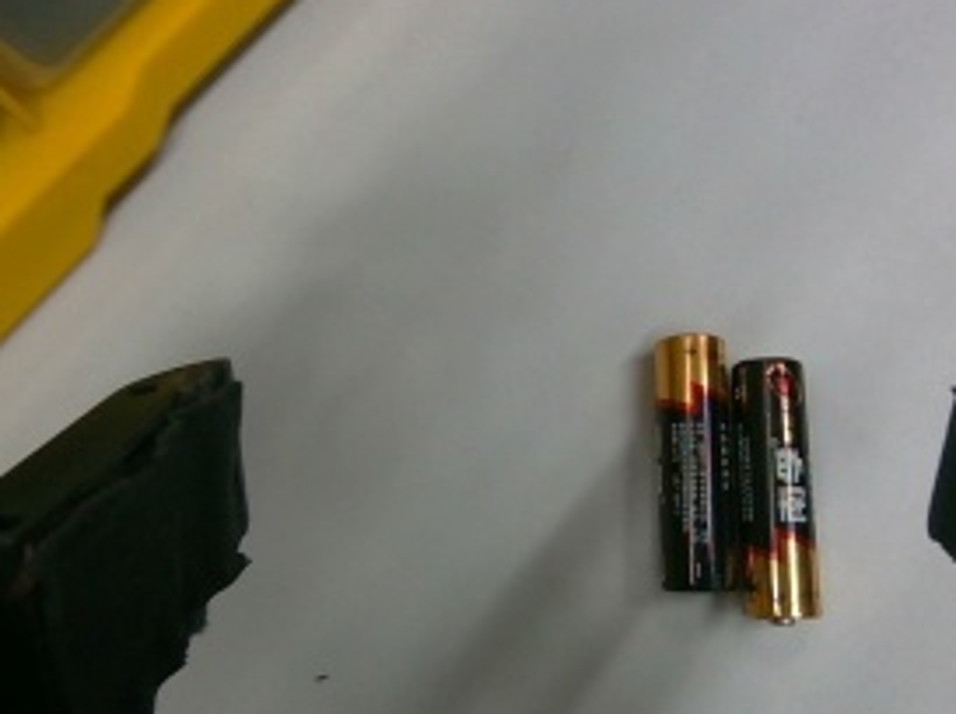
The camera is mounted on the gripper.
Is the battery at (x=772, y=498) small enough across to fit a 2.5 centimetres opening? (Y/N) Y
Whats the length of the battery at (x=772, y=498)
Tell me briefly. About 4.8 centimetres.
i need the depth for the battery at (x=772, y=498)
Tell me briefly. About 14.0 centimetres from the camera.
